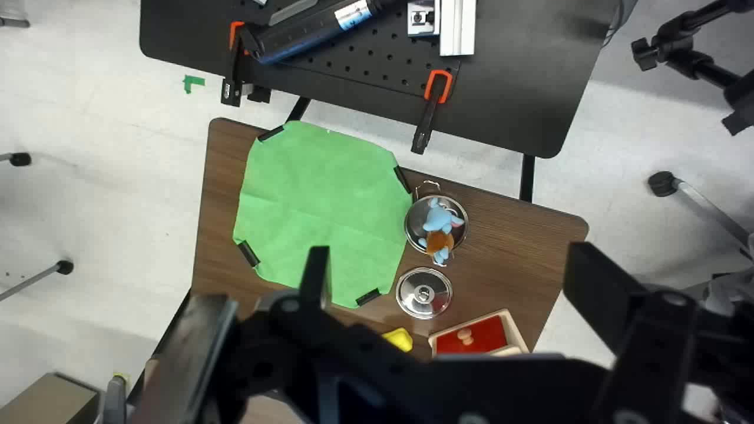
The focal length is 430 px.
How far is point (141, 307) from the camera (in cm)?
177.3
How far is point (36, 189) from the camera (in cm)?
163.9
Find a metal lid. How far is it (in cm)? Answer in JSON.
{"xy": [425, 289], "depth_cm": 74.4}
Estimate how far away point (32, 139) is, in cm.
154.8
